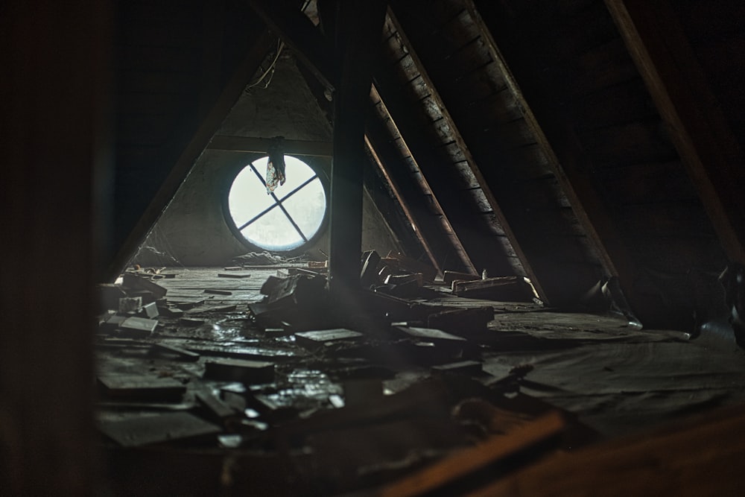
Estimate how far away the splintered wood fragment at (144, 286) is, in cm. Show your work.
Opposite edges: (122, 280), (167, 291)
True size ~ 33.6 cm
Size in pixels = sqrt((167 - 122)**2 + (291 - 280)**2) = 46 px
Focal length ~ 520 px
Depth = focal length * true size / size in pixels = 520 * 33.6 / 46 = 379.8 cm
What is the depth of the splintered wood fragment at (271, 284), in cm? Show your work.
Opposite edges: (277, 276), (261, 294)
True size ~ 18.2 cm
Size in pixels = sqrt((277 - 261)**2 + (294 - 276)**2) = 24 px
Depth = focal length * true size / size in pixels = 520 * 18.2 / 24 = 394.3 cm
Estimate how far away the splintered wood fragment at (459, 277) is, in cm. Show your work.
Opposite edges: (442, 278), (481, 278)
True size ~ 36.1 cm
Size in pixels = 481 - 442 = 39 px
Depth = focal length * true size / size in pixels = 520 * 36.1 / 39 = 481.3 cm
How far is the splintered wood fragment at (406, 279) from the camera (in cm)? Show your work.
Opposite edges: (384, 279), (423, 281)
True size ~ 33.7 cm
Size in pixels = sqrt((423 - 384)**2 + (281 - 279)**2) = 39 px
Depth = focal length * true size / size in pixels = 520 * 33.7 / 39 = 449.3 cm
